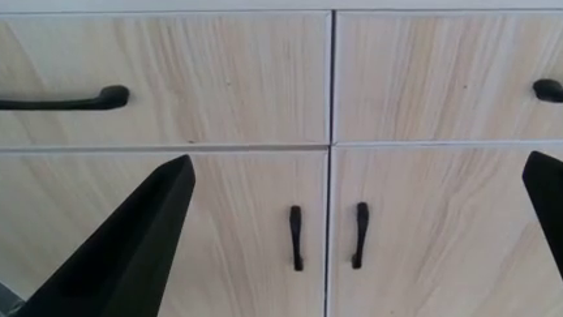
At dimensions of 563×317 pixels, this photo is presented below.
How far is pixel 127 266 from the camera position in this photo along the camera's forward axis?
0.081 metres

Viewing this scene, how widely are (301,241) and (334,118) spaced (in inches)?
7.59

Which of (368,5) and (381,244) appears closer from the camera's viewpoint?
(368,5)

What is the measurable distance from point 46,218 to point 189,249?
0.172 m

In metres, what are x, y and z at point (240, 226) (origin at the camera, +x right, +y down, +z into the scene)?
(-0.047, 0.080, 0.510)

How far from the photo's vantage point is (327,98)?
37.2 centimetres

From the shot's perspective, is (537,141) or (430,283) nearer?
(537,141)

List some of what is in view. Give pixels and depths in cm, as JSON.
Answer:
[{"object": "drawers", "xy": [175, 55], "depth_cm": 34.1}]

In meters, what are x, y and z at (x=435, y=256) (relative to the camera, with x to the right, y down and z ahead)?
(0.200, 0.126, 0.529)

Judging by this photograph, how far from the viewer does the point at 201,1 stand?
0.307 meters

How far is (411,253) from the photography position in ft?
1.729

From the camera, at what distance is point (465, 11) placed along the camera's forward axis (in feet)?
0.984

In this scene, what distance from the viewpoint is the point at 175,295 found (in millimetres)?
649

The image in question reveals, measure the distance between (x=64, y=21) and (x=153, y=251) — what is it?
282 millimetres

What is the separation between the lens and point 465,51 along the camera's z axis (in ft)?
1.065

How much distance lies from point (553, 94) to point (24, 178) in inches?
20.29

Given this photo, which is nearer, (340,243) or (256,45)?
(256,45)

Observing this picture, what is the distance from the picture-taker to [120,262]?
83 mm
